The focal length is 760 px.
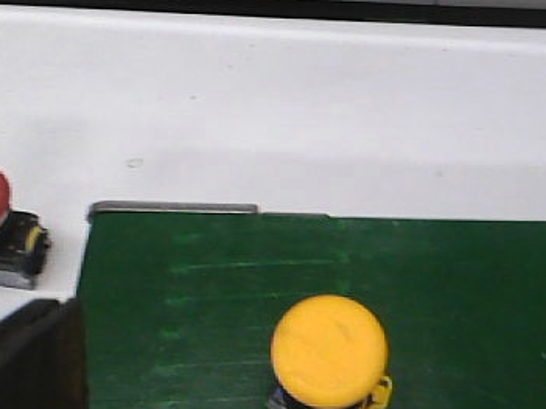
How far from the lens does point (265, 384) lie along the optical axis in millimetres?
321

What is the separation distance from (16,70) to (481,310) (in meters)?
0.321

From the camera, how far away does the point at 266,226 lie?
0.354 m

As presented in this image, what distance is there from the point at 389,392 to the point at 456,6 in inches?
11.33

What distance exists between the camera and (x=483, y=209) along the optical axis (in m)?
0.430

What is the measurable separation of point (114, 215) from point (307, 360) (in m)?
0.131

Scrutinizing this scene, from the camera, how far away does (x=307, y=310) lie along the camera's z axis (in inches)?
11.12

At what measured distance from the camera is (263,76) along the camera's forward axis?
48.0 cm

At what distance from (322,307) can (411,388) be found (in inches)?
2.58

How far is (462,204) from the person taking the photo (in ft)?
1.417

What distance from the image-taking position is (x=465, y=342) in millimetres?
326

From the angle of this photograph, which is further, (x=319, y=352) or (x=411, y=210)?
(x=411, y=210)

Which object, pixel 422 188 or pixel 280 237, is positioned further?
pixel 422 188

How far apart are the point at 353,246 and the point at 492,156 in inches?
5.66

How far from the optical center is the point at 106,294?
343mm

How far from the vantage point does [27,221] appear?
39.1 cm

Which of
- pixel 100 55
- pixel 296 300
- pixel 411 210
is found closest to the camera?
pixel 296 300

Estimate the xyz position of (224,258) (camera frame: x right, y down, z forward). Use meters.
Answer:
(-0.022, 0.024, 0.348)

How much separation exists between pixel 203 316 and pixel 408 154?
0.176 meters

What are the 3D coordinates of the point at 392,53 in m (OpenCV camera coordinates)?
(0.077, -0.098, 0.486)

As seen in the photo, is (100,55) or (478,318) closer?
(478,318)

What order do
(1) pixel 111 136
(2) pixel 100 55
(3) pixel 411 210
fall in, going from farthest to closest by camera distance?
1. (2) pixel 100 55
2. (1) pixel 111 136
3. (3) pixel 411 210

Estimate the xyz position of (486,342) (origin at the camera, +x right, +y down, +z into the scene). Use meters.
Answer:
(0.091, 0.059, 0.325)
